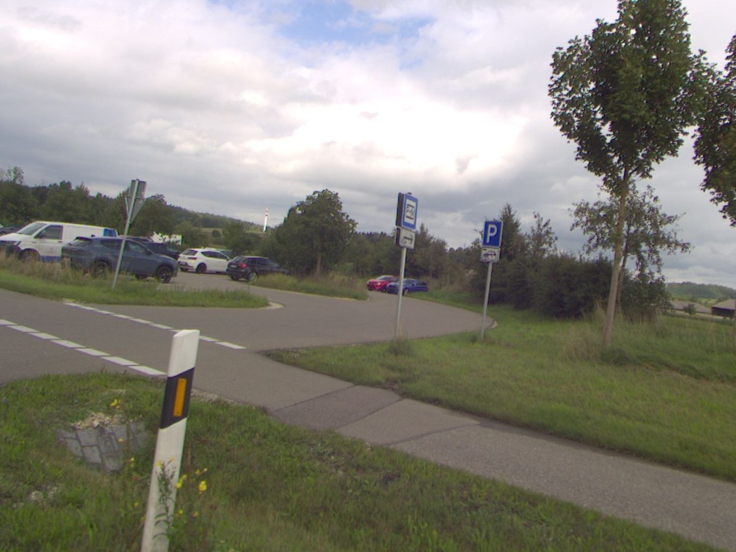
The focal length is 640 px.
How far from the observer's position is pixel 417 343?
14092 millimetres

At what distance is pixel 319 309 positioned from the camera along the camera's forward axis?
71.9 feet

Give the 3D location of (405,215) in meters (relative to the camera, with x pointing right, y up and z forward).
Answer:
(0.72, 1.07, 11.85)

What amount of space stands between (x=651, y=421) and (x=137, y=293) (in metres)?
14.5

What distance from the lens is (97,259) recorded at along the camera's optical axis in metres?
24.9

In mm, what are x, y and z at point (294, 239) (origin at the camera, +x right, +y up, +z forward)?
(-3907, 1908, 35250)

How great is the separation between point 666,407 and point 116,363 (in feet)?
24.6

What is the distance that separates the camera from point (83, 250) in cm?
2463

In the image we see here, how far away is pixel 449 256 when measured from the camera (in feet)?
189

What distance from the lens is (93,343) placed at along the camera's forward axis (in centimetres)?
1003

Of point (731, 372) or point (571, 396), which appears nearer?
point (571, 396)

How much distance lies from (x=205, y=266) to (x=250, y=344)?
1139 inches

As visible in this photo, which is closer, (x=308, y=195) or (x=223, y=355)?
(x=223, y=355)

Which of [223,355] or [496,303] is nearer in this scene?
[223,355]

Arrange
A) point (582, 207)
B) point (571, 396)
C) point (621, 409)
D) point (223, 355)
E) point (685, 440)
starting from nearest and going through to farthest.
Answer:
1. point (685, 440)
2. point (621, 409)
3. point (571, 396)
4. point (223, 355)
5. point (582, 207)

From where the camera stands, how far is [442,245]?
2246 inches

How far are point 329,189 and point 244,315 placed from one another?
64.7 feet

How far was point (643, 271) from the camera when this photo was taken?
23.7m

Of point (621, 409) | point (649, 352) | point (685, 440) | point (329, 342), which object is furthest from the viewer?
point (329, 342)

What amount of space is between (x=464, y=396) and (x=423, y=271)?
5821cm

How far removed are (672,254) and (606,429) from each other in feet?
56.0

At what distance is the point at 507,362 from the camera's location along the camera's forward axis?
37.8 ft

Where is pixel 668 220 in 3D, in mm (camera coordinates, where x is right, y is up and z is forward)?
(10074, 1808, 20767)
